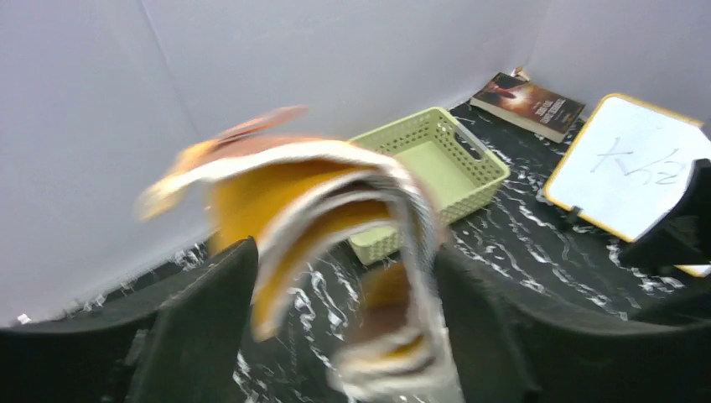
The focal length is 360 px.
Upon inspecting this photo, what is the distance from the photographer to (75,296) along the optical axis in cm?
58.5

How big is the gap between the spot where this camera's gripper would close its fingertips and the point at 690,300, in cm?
29.1

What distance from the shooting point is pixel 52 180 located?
1.517ft

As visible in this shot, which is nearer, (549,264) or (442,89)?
(549,264)

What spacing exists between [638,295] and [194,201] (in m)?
0.723

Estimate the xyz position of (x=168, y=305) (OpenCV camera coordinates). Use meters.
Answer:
(-0.042, 0.024, 0.085)

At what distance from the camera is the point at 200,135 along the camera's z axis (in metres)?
0.540

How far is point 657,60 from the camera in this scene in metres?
0.670

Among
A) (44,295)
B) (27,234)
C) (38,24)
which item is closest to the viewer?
(38,24)

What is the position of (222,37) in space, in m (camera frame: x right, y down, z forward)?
(-0.164, -0.217, 0.466)

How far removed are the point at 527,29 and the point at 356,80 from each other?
0.475 m

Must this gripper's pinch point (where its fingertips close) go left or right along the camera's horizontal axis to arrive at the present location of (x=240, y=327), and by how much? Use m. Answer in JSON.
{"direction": "left", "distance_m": 0.040}

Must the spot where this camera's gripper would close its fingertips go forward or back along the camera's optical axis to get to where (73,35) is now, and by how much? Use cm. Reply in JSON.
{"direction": "forward", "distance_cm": 23.1}

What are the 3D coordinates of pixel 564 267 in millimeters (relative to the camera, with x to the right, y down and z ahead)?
(348, 101, 581)

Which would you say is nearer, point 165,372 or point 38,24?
point 165,372

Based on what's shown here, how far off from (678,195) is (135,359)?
738 millimetres

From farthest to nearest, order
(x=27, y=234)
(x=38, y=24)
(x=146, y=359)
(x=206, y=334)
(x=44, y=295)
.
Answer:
(x=44, y=295) > (x=27, y=234) > (x=38, y=24) > (x=206, y=334) > (x=146, y=359)

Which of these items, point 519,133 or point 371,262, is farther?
point 519,133

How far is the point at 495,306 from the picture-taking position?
0.304 ft

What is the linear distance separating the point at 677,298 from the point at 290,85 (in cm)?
52.5

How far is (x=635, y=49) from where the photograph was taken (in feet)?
2.270

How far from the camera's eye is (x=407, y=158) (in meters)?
0.731

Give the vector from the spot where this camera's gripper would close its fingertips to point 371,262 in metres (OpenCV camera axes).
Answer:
(0.039, 0.075, 0.444)

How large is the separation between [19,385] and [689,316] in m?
0.384

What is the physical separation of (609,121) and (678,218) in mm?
338

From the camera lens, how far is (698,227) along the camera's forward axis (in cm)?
33.1

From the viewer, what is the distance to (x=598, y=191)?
23.62 inches
